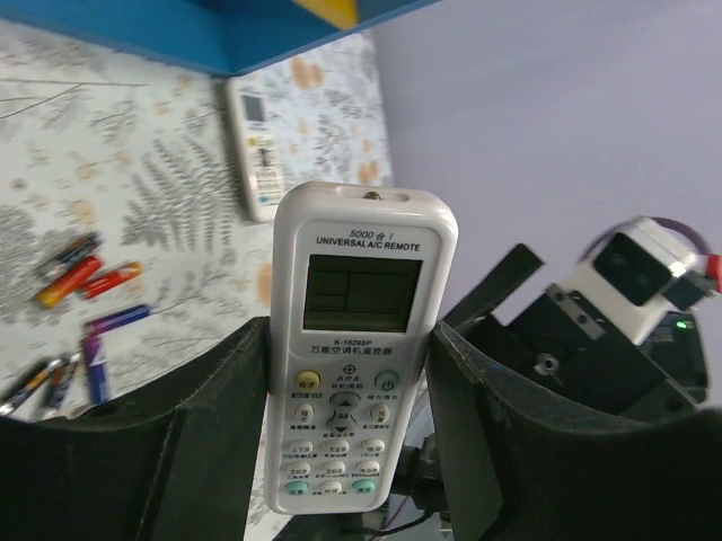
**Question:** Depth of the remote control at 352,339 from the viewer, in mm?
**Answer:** ~128 mm

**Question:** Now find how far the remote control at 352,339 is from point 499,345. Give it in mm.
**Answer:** ~199 mm

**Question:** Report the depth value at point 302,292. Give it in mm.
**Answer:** ~119 mm

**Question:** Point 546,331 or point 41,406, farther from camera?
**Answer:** point 546,331

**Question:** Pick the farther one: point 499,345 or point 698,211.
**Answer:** point 698,211

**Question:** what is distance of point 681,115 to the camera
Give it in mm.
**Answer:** ~598 mm

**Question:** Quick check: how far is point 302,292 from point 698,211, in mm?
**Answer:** ~705 mm

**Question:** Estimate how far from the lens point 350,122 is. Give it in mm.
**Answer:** ~633 mm

